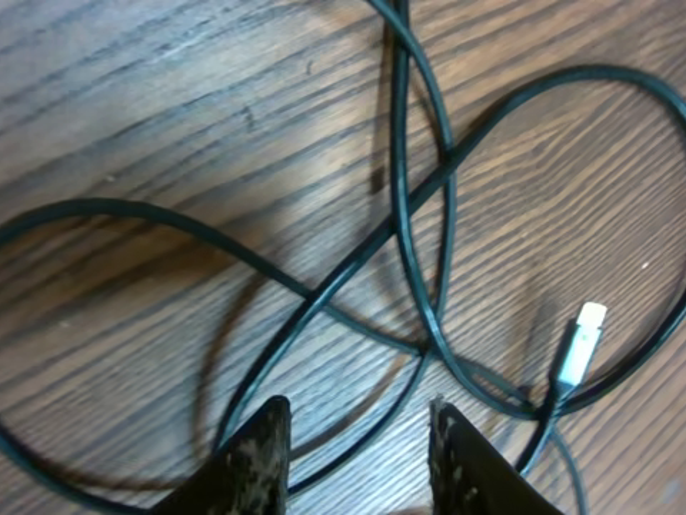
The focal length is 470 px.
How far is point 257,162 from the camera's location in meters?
0.126

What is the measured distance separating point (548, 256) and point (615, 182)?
0.040 m

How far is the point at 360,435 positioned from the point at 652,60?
17.0 centimetres

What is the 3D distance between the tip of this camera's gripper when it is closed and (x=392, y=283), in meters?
0.058

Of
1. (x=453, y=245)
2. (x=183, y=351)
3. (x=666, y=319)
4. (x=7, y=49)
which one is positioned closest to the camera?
(x=7, y=49)

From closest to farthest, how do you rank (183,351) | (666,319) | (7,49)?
(7,49), (183,351), (666,319)

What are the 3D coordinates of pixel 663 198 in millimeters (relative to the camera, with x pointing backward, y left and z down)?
(-178, -128, -24)

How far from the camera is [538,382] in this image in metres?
0.174

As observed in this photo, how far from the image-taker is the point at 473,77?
14.2cm

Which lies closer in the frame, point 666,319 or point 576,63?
point 576,63

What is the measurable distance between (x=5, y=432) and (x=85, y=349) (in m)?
0.027

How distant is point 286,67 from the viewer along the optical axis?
12.4 cm

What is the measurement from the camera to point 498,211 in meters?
0.154

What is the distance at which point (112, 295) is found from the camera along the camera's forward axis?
12.1 cm

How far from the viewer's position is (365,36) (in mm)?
129

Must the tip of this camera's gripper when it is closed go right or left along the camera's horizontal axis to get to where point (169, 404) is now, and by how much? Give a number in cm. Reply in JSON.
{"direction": "left", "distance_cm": 5.2}

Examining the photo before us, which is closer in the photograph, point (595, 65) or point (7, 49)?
point (7, 49)

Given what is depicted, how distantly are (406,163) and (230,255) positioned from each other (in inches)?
2.29

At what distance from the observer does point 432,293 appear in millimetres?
151

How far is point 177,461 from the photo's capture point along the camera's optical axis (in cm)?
13.4

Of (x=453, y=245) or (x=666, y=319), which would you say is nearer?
(x=453, y=245)

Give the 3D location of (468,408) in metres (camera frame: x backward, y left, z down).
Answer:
(-0.165, -0.045, 0.055)

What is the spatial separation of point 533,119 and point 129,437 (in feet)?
0.513

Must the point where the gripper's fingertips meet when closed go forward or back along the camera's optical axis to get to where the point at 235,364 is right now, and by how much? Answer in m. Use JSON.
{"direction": "forward", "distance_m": 0.039}

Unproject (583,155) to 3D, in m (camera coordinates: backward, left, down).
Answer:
(-0.161, -0.086, -0.037)

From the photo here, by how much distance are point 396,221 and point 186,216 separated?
0.189 feet

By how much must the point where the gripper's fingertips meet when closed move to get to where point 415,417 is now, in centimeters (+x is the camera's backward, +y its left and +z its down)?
(-6.3, -2.1, 2.1)
